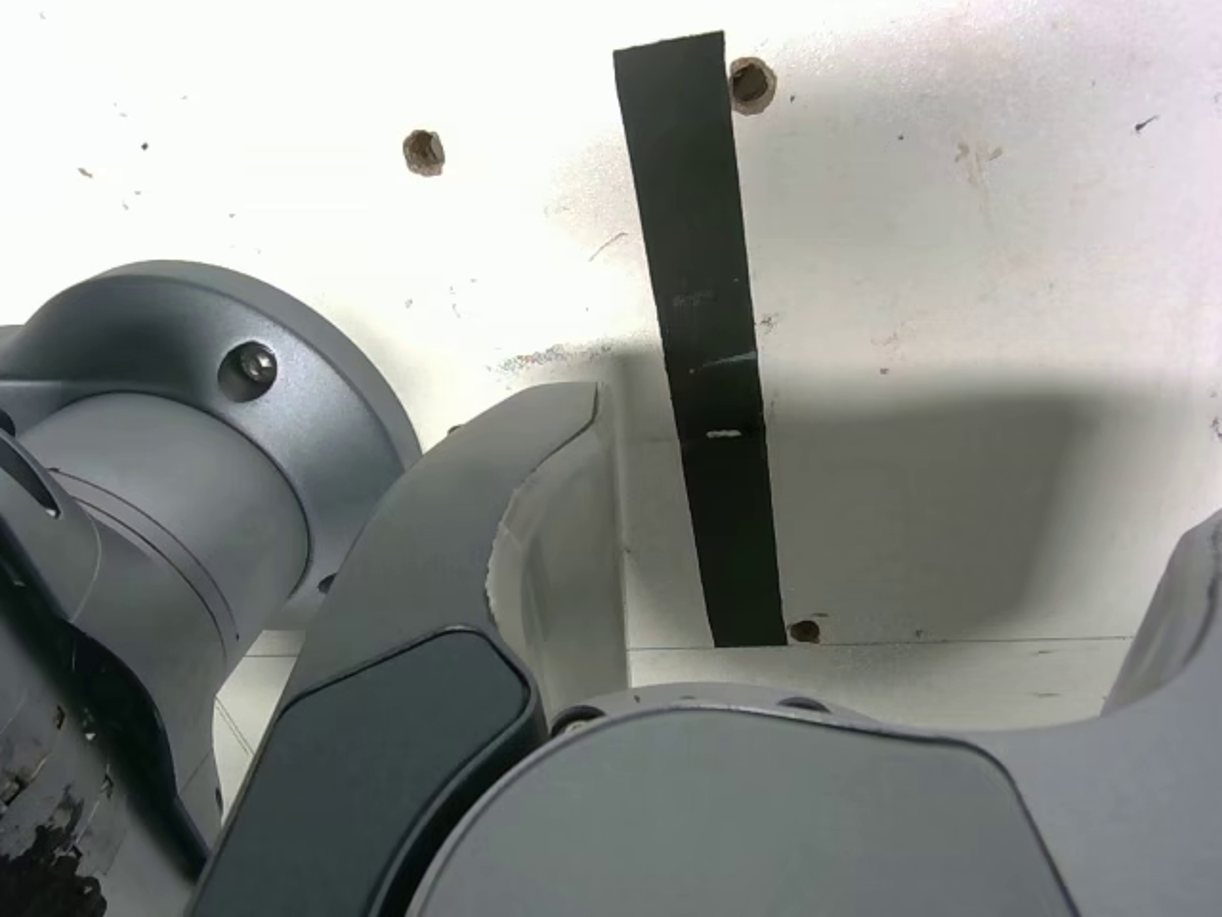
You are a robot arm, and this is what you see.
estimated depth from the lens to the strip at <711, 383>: 16.7 centimetres.
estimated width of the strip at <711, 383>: 2.0 centimetres.
